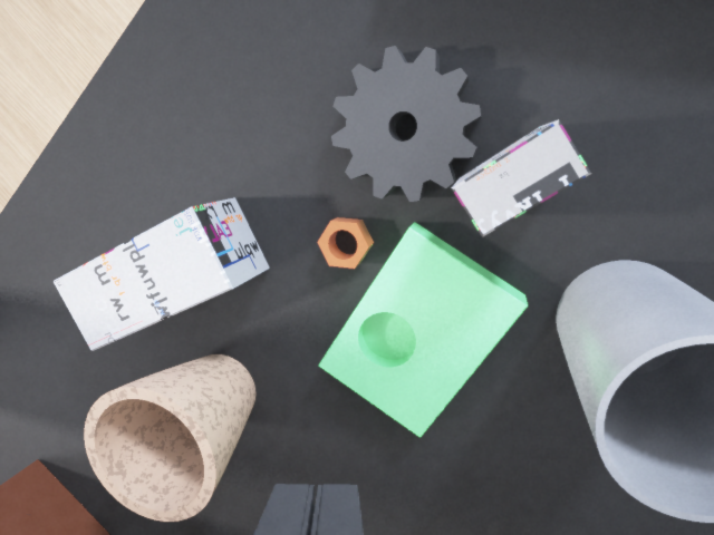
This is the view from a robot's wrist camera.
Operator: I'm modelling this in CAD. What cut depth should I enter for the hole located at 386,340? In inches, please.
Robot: 0.3 in
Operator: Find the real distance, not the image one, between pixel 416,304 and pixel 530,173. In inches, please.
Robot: 3.0 in
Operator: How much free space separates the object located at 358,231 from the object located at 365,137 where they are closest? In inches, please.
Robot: 0.6 in
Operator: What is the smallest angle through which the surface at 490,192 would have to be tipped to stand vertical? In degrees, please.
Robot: 90 degrees
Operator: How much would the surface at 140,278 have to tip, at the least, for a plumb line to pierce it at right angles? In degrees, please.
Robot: 0 degrees
